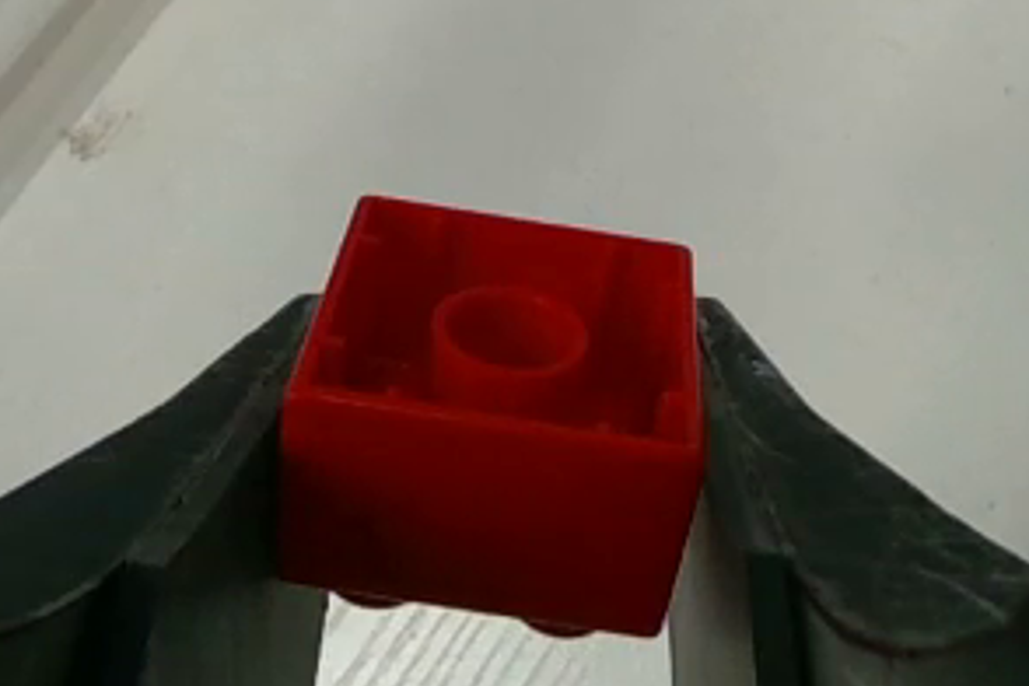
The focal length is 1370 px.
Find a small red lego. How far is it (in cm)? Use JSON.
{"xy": [495, 407], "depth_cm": 10.5}
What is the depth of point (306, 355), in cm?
10.9
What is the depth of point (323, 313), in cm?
11.4
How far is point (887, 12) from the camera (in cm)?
31.6
